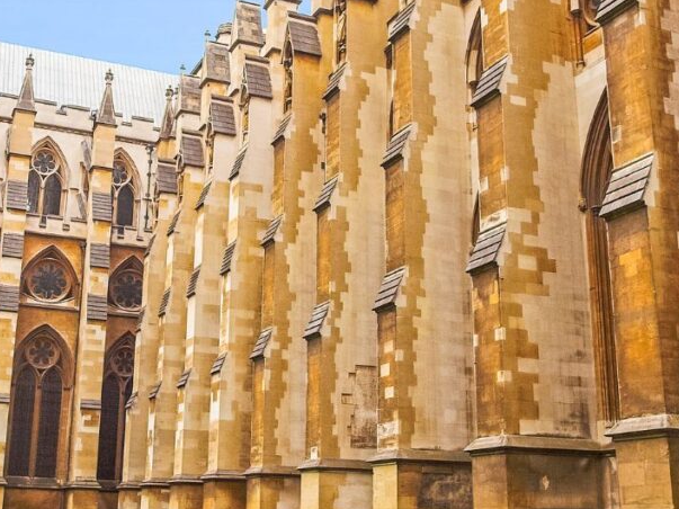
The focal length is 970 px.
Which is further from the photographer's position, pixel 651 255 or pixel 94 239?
pixel 94 239

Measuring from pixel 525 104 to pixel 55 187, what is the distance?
30003mm

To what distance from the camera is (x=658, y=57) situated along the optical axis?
13284 mm

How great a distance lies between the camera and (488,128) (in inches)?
643

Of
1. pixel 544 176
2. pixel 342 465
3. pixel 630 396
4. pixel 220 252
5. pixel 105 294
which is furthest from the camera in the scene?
pixel 105 294

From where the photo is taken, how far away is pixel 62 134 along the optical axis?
4268 cm

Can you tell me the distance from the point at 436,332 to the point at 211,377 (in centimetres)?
1183

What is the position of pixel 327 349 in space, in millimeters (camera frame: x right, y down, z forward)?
(-272, 2029, 20819)

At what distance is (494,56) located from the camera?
661 inches

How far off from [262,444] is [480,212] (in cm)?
955

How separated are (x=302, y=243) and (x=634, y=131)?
12876mm

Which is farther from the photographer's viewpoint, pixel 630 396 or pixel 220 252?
pixel 220 252

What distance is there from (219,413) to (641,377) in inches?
627

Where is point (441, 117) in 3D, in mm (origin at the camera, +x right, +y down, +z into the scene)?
(2049, -2745, 19453)

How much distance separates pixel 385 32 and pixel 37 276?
2106cm

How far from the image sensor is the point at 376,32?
23.2 m

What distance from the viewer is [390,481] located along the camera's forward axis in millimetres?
17423

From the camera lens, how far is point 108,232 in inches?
1524

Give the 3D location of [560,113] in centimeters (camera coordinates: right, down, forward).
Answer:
(376, -241, 1664)

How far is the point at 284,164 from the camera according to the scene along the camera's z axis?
25460 millimetres

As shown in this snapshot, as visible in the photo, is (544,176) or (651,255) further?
(544,176)

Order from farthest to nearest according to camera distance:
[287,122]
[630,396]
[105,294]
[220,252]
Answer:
[105,294] → [220,252] → [287,122] → [630,396]

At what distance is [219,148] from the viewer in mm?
31209
